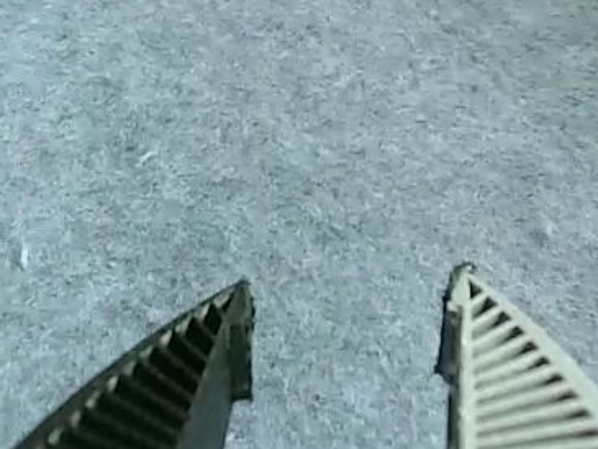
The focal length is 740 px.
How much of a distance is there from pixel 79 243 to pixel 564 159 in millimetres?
163

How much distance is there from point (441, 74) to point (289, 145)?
69 mm

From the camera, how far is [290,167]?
0.244 meters

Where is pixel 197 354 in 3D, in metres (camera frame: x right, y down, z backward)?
(-0.016, 0.021, -0.118)

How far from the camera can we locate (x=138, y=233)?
0.224m

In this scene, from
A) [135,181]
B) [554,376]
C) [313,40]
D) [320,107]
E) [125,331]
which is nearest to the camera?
[554,376]

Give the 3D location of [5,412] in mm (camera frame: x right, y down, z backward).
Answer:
(-75, 48, -191)

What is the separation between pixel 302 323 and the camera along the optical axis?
211 millimetres

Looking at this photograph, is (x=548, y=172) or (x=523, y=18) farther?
(x=523, y=18)

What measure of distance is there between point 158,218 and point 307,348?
0.062m

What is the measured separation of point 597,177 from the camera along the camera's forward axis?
0.824 ft

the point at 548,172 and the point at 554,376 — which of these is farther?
the point at 548,172

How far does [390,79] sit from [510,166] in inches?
2.15

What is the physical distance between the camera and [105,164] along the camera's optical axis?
23.9cm

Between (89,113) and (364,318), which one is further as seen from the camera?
(89,113)

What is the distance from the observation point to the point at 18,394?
194 millimetres

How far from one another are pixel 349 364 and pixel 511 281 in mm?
58

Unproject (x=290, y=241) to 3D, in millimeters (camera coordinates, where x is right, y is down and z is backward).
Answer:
(-3, 5, -227)

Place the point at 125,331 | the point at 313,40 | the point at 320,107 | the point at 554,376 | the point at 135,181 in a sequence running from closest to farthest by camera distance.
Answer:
1. the point at 554,376
2. the point at 125,331
3. the point at 135,181
4. the point at 320,107
5. the point at 313,40

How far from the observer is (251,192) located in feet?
0.775

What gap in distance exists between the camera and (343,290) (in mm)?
219

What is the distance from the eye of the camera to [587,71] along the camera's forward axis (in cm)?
28.2

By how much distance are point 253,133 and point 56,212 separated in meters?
0.069
